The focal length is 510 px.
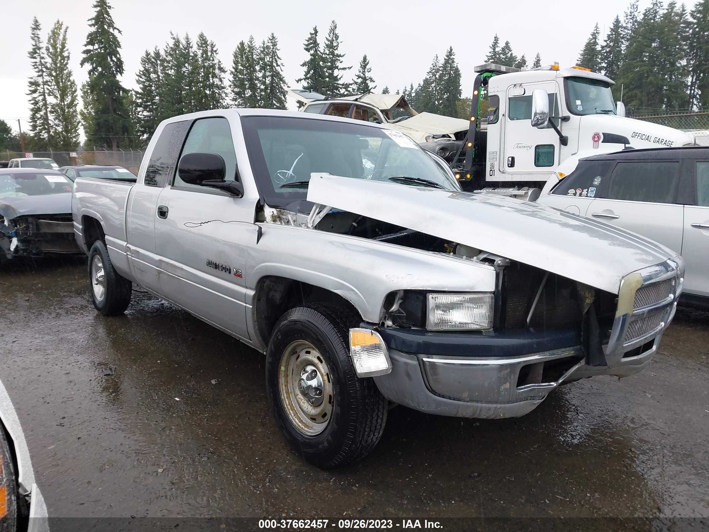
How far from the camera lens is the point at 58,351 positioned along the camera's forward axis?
14.4 feet

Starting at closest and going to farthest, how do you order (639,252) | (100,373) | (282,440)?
(639,252)
(282,440)
(100,373)

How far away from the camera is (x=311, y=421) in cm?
275

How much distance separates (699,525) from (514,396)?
40.5 inches

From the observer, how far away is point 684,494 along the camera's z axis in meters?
2.51

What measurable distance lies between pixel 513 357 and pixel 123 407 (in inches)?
100

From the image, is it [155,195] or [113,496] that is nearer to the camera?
[113,496]

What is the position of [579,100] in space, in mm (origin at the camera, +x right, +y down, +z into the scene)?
(4060, -2987, 9281)

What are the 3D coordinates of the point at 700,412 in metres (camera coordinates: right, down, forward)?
(2.24, 0.95, 3.33)

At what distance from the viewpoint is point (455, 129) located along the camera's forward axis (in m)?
14.2

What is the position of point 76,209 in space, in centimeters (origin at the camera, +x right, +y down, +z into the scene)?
(-311, -63, 575)

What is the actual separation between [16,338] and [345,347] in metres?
3.86

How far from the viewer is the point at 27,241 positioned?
717 centimetres

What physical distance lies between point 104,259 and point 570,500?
4522mm

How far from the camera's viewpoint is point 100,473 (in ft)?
8.68

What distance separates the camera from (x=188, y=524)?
89.9 inches

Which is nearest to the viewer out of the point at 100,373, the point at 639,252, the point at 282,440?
the point at 639,252

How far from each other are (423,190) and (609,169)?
12.1 feet

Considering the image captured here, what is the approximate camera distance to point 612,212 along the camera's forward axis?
544 centimetres

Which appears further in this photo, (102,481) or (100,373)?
(100,373)

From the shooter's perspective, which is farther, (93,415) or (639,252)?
(93,415)

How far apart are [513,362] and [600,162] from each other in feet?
14.6

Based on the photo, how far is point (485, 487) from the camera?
254cm
